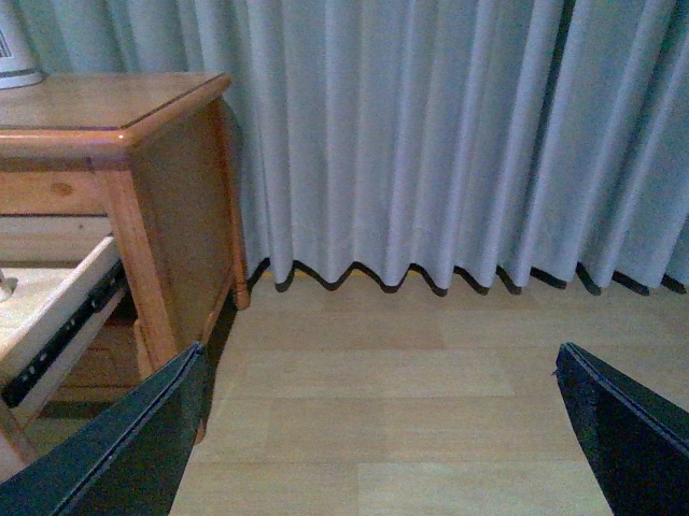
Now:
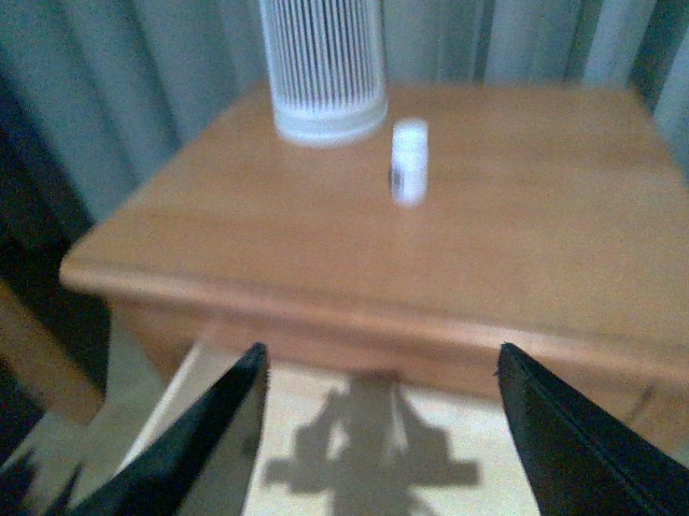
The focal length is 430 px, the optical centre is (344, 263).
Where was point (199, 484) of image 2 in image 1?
on the gripper
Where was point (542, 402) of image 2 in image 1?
on the gripper
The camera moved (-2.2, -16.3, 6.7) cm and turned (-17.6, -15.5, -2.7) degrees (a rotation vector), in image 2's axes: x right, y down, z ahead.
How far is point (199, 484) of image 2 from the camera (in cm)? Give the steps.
Same point in image 1: it moves with the camera, so can't triangulate
Depth ≈ 6.5 cm
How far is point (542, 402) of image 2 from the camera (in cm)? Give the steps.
Same point in image 1: it moves with the camera, so can't triangulate
Depth ≈ 8.2 cm
